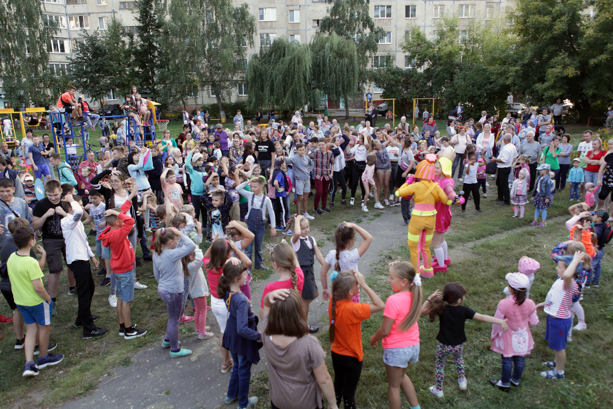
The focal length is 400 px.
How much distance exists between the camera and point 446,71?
109 feet

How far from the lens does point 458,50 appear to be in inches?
1323

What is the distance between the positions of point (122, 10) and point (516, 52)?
37563mm

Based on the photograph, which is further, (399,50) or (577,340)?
(399,50)

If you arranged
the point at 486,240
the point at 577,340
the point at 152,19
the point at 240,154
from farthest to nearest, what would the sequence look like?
the point at 152,19
the point at 240,154
the point at 486,240
the point at 577,340

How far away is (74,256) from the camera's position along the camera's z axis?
16.5ft

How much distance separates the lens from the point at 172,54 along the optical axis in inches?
1288

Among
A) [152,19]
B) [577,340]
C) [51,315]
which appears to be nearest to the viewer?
[577,340]

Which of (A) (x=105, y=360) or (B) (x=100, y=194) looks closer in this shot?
(A) (x=105, y=360)

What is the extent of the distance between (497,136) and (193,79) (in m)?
26.7

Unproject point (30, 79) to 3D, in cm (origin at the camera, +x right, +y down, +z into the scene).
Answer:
(-2125, -958, 3067)

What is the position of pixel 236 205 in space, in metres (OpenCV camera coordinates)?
(-1.24, 0.01, 7.09)

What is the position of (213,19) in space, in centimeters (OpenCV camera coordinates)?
(-765, -1526, 3294)

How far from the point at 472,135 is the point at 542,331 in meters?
10.6

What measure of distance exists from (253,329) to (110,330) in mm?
2802

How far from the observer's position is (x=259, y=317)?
4.21 meters

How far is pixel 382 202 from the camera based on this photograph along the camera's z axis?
10.9 metres

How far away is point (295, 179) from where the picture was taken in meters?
9.23

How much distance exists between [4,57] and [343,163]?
33.1 meters

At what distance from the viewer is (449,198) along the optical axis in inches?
243

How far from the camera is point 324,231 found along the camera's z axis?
28.5ft

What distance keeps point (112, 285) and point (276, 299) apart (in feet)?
13.4
